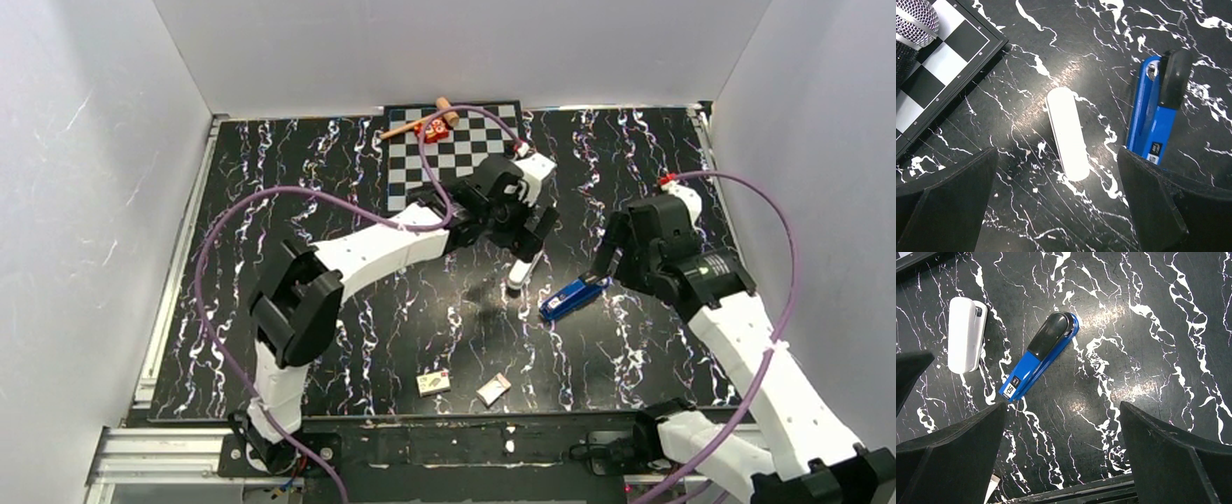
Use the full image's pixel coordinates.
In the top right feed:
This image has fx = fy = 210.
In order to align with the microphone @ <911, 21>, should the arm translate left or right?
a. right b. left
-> b. left
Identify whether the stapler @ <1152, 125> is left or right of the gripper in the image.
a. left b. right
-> b. right
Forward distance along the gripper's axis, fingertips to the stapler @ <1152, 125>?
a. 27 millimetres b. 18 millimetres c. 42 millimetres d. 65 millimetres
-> d. 65 millimetres
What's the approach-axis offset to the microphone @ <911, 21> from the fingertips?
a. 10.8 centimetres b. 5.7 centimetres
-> a. 10.8 centimetres
